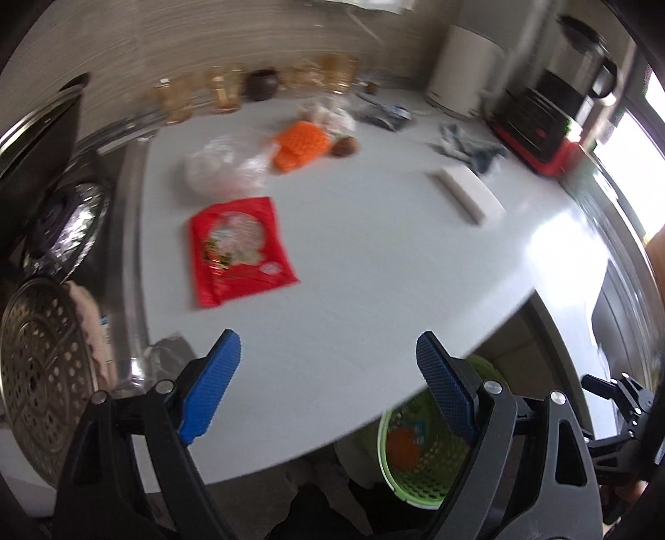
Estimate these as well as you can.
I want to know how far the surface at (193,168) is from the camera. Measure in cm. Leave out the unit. 25.5
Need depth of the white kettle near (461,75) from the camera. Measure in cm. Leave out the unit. 41.4
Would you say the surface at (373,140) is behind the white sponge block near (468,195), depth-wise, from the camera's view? Yes
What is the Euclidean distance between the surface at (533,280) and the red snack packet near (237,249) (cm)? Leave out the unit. 36.6
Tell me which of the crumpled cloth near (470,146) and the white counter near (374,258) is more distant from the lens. crumpled cloth
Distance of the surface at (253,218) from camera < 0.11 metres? No
